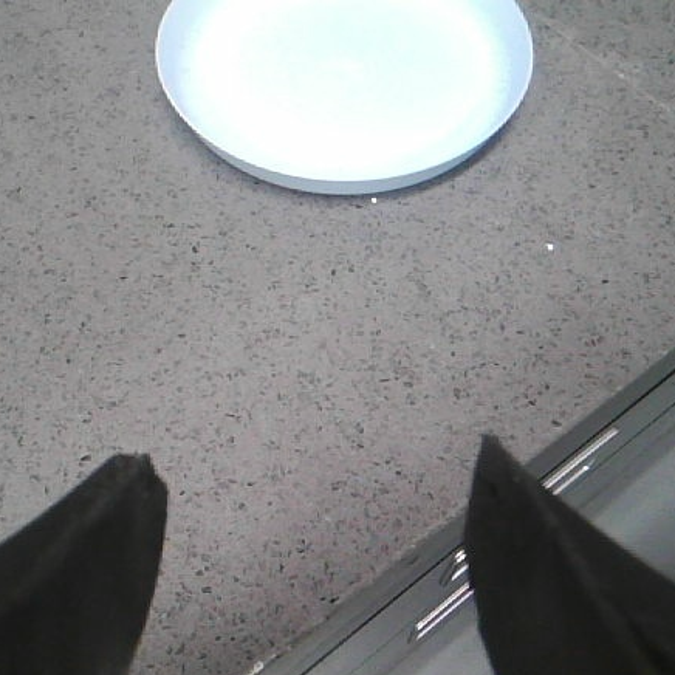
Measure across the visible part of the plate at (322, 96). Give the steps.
True size ≈ 16.7 cm
Edges: (167, 96), (522, 96)
Size in the image = 522 − 167 = 355 px
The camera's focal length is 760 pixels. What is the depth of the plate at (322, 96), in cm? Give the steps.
Distance from the camera = focal length × true size / size in the image = 760 × 16.7 / 355 = 35.8 cm
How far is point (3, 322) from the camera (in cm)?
31.4
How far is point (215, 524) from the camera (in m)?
0.270
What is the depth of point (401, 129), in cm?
36.6
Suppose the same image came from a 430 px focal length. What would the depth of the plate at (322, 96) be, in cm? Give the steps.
Distance from the camera = focal length × true size / size in the image = 430 × 16.7 / 355 = 20.2 cm
